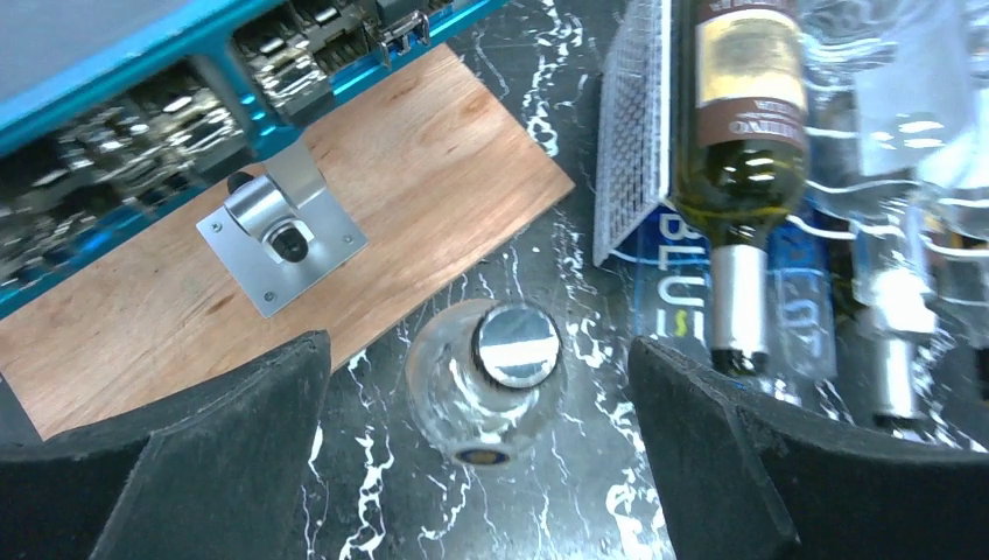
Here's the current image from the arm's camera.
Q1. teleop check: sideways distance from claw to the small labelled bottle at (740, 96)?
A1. 14.2cm right

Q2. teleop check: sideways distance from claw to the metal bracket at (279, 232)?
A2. 14.4cm left

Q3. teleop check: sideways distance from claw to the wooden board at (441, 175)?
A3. 3.5cm left

